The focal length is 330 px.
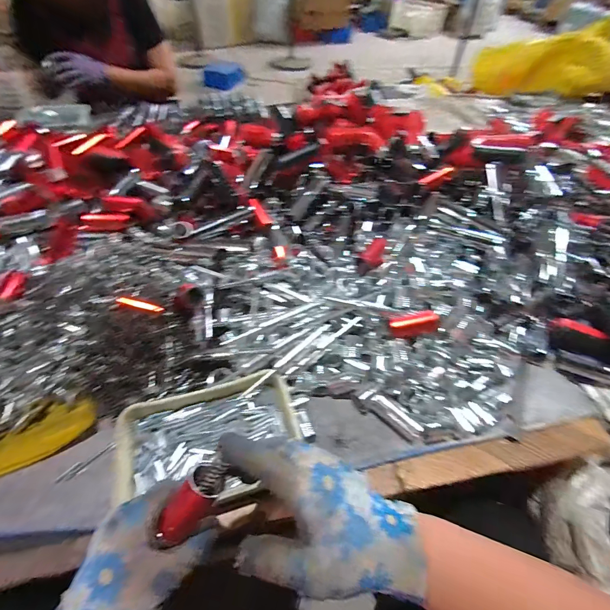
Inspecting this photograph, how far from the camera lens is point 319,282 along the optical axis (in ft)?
1.730

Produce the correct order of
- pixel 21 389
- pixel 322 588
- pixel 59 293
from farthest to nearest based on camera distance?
1. pixel 59 293
2. pixel 21 389
3. pixel 322 588

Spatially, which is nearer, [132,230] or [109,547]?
[109,547]

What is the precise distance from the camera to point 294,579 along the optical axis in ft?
0.692

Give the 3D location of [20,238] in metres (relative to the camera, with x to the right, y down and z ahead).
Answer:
(-0.422, -0.098, 0.489)

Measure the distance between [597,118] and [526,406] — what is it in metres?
1.189

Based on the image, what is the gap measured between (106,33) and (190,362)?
1.161 meters

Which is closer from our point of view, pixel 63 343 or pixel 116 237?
pixel 63 343

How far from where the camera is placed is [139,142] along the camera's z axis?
0.674 m

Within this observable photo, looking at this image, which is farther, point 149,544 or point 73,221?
point 73,221

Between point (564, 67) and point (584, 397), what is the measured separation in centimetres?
153.6

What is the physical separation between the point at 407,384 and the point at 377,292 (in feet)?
0.471

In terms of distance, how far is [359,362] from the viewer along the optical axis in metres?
0.476

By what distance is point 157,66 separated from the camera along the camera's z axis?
1.172 meters

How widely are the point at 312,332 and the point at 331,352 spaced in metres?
0.044

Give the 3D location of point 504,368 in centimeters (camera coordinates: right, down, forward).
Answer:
(29.1, 9.3, 48.2)

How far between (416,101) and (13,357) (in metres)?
1.554

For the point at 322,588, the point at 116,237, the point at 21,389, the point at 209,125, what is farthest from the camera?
the point at 209,125

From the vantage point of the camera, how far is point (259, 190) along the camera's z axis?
2.236 feet

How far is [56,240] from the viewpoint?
1.682 feet

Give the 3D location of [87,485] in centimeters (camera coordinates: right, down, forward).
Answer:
(-25.1, 20.8, 38.0)

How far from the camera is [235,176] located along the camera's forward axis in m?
0.665

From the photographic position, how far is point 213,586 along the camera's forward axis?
0.769 meters
